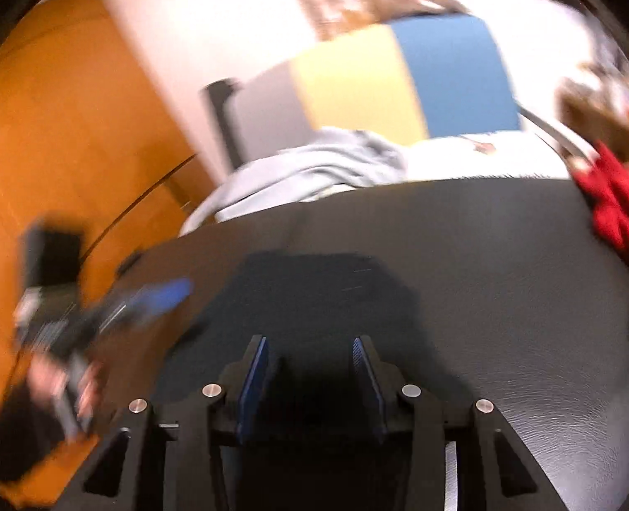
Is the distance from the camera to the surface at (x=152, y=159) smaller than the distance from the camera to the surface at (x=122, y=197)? Nope
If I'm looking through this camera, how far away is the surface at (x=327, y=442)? 14.4 centimetres
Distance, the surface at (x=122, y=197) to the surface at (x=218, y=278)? 104.6 centimetres
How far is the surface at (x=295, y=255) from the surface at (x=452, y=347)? 23.6 centimetres
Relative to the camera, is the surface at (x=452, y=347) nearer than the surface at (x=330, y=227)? Yep
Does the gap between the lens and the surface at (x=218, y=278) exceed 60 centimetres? Nope
